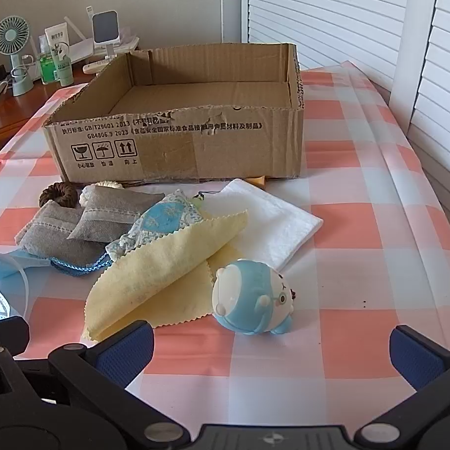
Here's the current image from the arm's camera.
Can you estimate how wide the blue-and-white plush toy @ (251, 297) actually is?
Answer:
5.1 cm
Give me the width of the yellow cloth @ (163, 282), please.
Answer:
5.9 cm
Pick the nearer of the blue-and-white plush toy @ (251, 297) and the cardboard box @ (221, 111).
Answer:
The blue-and-white plush toy
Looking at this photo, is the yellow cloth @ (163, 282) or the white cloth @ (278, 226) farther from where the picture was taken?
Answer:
The white cloth
